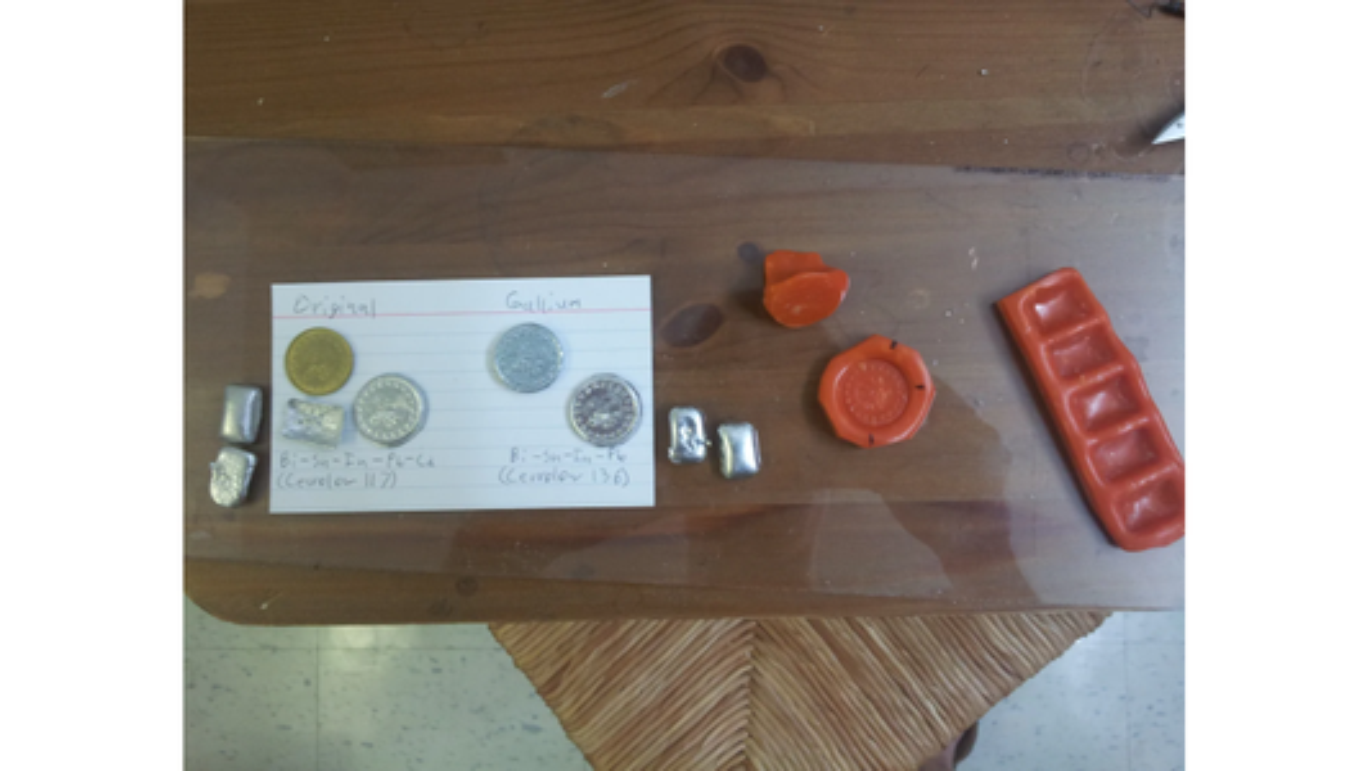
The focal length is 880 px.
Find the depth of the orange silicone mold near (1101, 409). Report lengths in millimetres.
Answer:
I'd estimate 295 millimetres.
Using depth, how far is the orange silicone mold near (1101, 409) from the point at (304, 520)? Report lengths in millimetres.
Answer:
Roughly 269 millimetres.
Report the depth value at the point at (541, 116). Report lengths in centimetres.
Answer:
Approximately 29.8 centimetres.
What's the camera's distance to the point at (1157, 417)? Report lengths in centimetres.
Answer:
About 29.2 centimetres from the camera.
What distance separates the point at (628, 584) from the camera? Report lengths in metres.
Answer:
0.290 metres from the camera.
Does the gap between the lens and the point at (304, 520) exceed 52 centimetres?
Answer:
no
